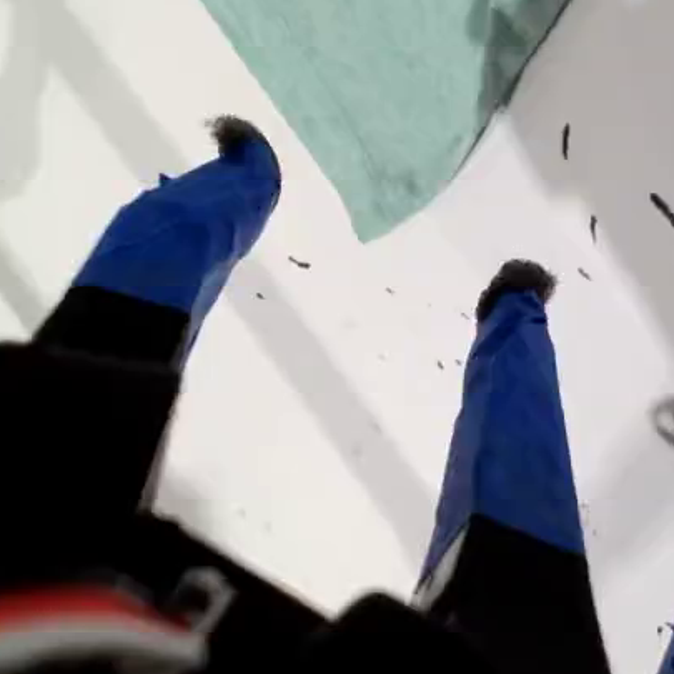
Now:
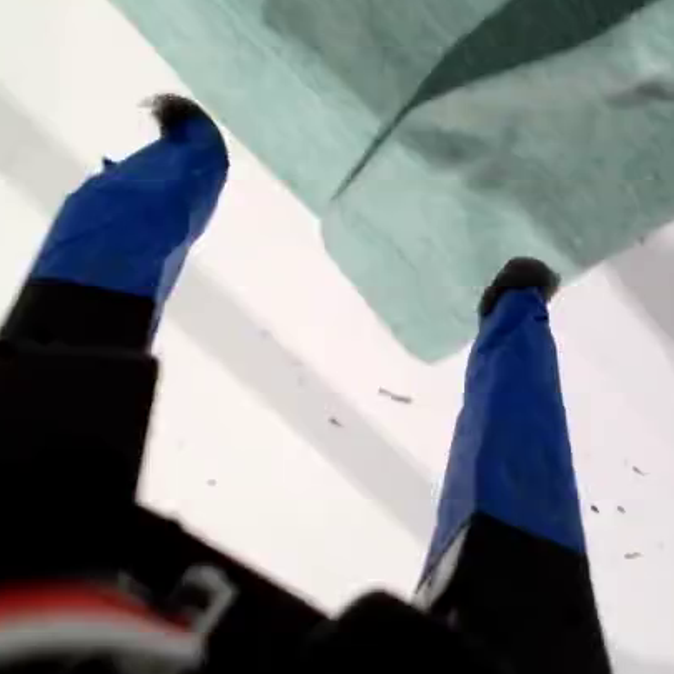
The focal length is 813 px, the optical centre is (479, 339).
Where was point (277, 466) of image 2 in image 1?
[212, 352]
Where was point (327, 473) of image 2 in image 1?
[248, 355]
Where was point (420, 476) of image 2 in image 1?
[315, 349]
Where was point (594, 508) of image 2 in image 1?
[439, 366]
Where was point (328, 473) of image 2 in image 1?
[249, 355]
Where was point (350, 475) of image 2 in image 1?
[265, 354]
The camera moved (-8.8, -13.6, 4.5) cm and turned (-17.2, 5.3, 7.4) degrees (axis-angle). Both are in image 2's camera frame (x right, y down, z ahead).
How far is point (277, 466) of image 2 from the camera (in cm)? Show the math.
In image 1: (212, 352)
Lens distortion: small
Without the rotation = (212, 352) rotated by (17.2, -5.3, -7.4) degrees = (102, 141)
Shift in y = 141 − 466 = -325 px
Pixels from centre = 141 − 339 = -198 px
Depth = (focal length × move down − pixels from centre × move ahead) / shift = (813 × (-13.6) − (-198) × 4.5) / (-325) = (-11056.8 − (-891)) / (-325) = -10165.8 / (-325) = 31.3 cm
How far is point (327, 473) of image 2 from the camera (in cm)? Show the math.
In image 1: (248, 355)
Lens distortion: small
Without the rotation = (248, 355) rotated by (17.2, -5.3, -7.4) degrees = (142, 139)
Shift in y = 139 − 473 = -334 px
Pixels from centre = 139 − 339 = -200 px
Depth = (focal length × move down − pixels from centre × move ahead) / shift = (813 × (-13.6) − (-200) × 4.5) / (-334) = (-11056.8 − (-900)) / (-334) = -10156.8 / (-334) = 30.4 cm
